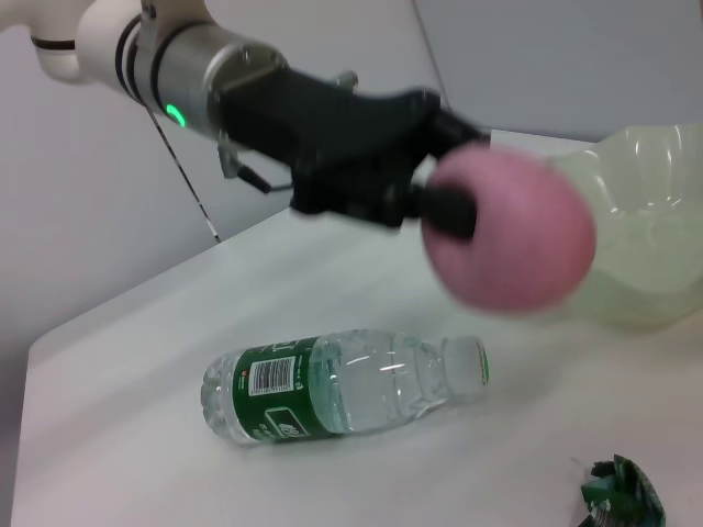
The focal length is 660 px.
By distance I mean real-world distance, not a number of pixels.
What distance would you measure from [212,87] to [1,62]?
50.3cm

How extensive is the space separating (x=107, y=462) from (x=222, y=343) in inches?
5.47

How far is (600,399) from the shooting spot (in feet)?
1.185

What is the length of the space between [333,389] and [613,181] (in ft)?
0.923

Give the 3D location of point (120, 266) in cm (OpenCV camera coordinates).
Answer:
(-29.9, 0.1, 83.7)

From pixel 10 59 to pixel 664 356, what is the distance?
27.73 inches

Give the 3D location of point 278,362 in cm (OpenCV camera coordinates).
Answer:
(-4.8, 5.8, 39.8)

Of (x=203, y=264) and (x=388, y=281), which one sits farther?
(x=203, y=264)

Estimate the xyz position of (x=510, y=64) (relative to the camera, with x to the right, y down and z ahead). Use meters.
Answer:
(0.166, -0.221, 0.735)

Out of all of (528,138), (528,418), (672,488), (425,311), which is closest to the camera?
(672,488)

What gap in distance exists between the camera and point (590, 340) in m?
0.405

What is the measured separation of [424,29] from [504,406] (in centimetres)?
61.1

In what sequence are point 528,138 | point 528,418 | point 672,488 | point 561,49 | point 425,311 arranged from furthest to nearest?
point 528,138
point 561,49
point 425,311
point 528,418
point 672,488

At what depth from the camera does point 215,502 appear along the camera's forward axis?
40.3 cm

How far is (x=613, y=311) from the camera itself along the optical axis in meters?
0.396

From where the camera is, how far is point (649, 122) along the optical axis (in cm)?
59.9

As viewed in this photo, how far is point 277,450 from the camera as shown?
0.423 metres

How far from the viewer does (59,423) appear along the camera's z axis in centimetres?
56.4

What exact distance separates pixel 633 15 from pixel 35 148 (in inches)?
24.93

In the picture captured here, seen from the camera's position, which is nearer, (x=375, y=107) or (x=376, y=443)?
(x=375, y=107)

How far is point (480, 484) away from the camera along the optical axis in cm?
33.9

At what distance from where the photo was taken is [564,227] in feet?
0.899

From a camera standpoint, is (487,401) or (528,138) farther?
(528,138)
